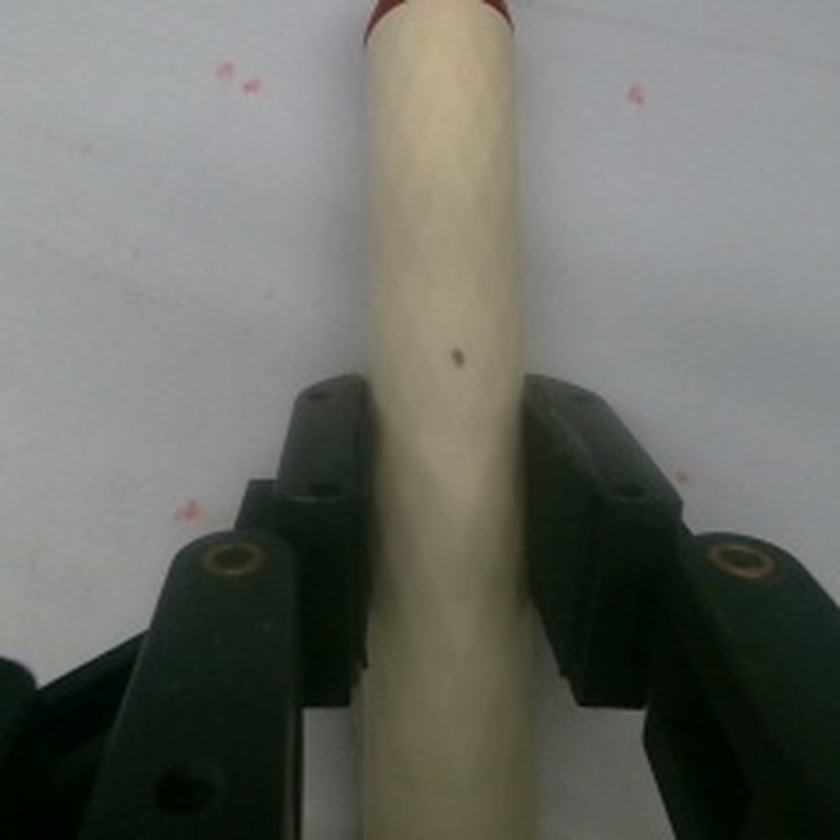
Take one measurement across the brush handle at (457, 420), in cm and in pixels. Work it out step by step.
Physical size ≈ 1.7 cm
Opposite edges: (376, 420), (519, 420)
Size in the image = 519 − 376 = 143 px
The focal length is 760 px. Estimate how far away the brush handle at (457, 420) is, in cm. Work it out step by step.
Depth = focal length × physical size ÷ size in the image = 760 × 1.7 ÷ 143 = 9.0 cm
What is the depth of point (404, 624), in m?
0.085
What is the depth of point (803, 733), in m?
0.053
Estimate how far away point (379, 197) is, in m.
0.101
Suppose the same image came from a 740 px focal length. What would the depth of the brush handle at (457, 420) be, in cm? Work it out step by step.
Depth = focal length × physical size ÷ size in the image = 740 × 1.7 ÷ 143 = 8.8 cm
